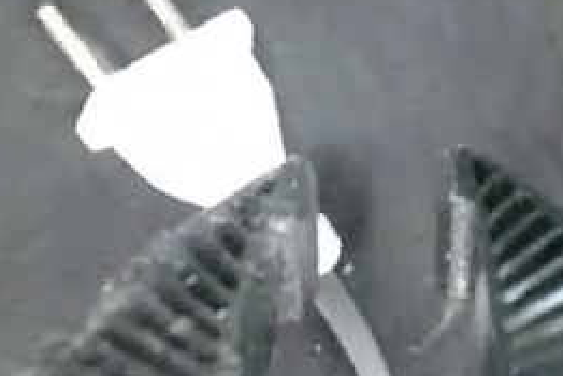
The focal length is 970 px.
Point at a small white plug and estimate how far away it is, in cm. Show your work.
Position in the image: (188, 112)
Opposite edges: (82, 109), (251, 51)
Apparent size = sqrt((251 - 82)^2 + (109 - 51)^2) = 179 px
Physical size ≈ 2.5 cm
Depth = focal length * physical size / apparent size = 970 * 2.5 / 179 = 13.5 cm
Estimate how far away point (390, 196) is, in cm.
14.4
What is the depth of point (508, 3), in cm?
13.2
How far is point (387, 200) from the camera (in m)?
0.144
